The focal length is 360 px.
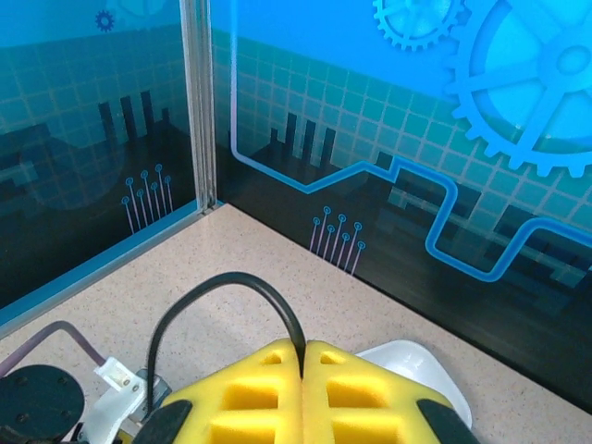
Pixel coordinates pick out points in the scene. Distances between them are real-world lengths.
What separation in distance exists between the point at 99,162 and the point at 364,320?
584mm

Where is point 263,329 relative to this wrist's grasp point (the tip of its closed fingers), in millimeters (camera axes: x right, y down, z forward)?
(-63, 154, 564)

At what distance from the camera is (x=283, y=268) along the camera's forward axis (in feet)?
2.556

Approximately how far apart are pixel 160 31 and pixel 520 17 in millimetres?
575

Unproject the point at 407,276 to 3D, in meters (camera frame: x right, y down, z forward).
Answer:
(0.214, 0.098, 0.704)

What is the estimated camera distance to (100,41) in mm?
578

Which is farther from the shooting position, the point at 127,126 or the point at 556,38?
the point at 127,126

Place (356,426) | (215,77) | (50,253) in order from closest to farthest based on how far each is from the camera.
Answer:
(356,426), (50,253), (215,77)

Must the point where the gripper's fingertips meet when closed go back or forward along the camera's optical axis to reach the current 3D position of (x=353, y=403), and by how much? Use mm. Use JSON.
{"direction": "back", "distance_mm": 20}

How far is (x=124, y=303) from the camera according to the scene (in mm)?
666

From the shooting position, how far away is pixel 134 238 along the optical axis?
0.812 m

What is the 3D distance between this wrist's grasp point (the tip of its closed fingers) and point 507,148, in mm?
523

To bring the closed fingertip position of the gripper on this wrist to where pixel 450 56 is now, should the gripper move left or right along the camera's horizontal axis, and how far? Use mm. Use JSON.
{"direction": "right", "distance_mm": 208}

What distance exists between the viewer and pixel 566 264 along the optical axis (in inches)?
20.68

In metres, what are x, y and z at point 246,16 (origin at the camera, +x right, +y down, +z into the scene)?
(-0.091, -0.377, 0.646)

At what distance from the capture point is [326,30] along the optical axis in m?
0.574

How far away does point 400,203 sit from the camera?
0.642 metres

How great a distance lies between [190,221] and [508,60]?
27.97 inches

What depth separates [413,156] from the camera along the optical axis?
0.588 meters

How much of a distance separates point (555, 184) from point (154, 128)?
2.317 feet

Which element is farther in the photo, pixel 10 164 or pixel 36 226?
pixel 36 226

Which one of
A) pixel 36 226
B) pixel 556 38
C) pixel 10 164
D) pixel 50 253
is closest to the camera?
pixel 556 38

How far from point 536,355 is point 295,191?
535mm

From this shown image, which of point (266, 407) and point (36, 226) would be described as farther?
point (36, 226)

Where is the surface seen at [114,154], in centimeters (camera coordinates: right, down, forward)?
(-35.1, -13.7, 68.9)

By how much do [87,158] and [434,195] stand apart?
0.611 m

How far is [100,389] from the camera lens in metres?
0.546
